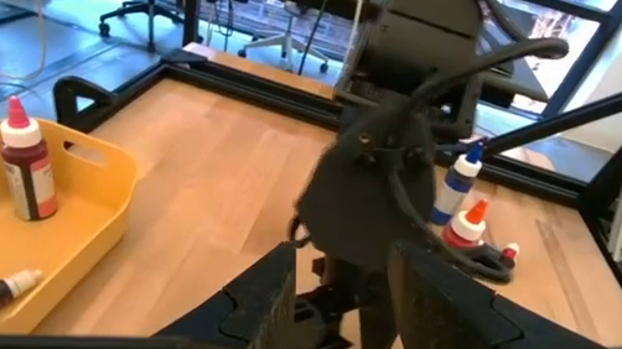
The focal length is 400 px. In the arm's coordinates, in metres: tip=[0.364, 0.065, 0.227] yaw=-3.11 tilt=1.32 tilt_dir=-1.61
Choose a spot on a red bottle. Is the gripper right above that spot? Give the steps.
Red bottle: at (25, 161)
Going straight down, the gripper lands: below the picture
Gap right in the picture ≈ -0.211 m
Gap up in the picture ≈ 0.216 m
Picture right, in the arm's axes = (cos(yaw), sin(yaw)) = (cos(-3.11), sin(-3.11)) = (-1.000, -0.032)
Picture up, in the arm's axes = (-sin(yaw), cos(yaw)) = (0.032, -1.000)
Move = gap right * picture right + gap up * picture up = -0.211 * (-1.000, -0.032) + 0.216 * (0.032, -1.000) = (0.218, -0.209) m
Target = tip + move = (0.364, 0.065) + (0.218, -0.209) = (0.582, -0.144) m
Length of the move = sqrt(0.218^2 + (-0.209)^2) = 0.302 m
Lined up (within 0.02 m)? 0.302 >= 0.02, so no
